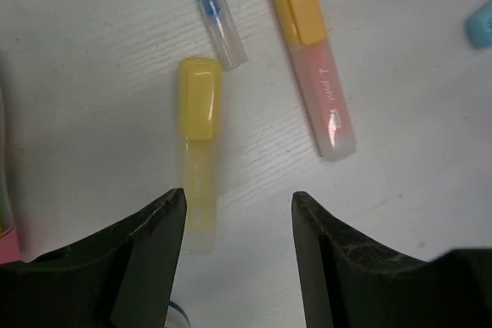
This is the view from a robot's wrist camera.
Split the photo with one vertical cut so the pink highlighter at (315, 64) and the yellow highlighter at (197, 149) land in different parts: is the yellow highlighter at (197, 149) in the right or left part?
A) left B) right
A
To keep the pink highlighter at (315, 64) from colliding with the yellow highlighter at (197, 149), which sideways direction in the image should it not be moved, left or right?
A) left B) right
A
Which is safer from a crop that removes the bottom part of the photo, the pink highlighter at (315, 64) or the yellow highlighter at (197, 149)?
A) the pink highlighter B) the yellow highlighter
A
